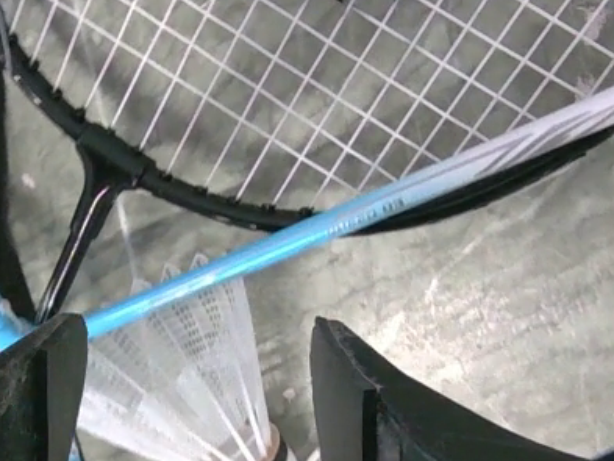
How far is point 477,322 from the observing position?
0.614 ft

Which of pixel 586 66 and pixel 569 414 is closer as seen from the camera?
pixel 586 66

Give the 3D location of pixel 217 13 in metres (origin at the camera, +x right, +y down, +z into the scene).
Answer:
(-0.023, -0.055, 0.172)

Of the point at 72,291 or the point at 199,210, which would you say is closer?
the point at 199,210

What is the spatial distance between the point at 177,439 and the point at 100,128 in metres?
0.093

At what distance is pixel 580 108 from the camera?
14.1 centimetres

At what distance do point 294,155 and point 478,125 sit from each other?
0.046 m

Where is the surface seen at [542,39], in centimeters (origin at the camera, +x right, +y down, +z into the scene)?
(5.1, -4.2, 15.6)

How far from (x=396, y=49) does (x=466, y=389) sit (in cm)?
9.6

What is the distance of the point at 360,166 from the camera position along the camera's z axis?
177mm

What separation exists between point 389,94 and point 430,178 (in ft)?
0.089

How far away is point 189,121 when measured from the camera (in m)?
0.185

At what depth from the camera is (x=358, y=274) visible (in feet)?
0.631

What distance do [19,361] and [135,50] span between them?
103 millimetres

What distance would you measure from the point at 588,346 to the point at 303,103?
3.75 inches

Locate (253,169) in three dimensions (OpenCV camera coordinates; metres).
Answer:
(-0.015, -0.017, 0.186)

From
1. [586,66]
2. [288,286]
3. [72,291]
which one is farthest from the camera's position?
[72,291]

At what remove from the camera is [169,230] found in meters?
0.204

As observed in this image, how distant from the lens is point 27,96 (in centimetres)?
18.4

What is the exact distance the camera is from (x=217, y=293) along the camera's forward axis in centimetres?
19.4

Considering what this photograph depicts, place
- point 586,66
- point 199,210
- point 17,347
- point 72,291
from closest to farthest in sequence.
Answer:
point 17,347 < point 586,66 < point 199,210 < point 72,291

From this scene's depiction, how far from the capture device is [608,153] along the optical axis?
0.164 meters
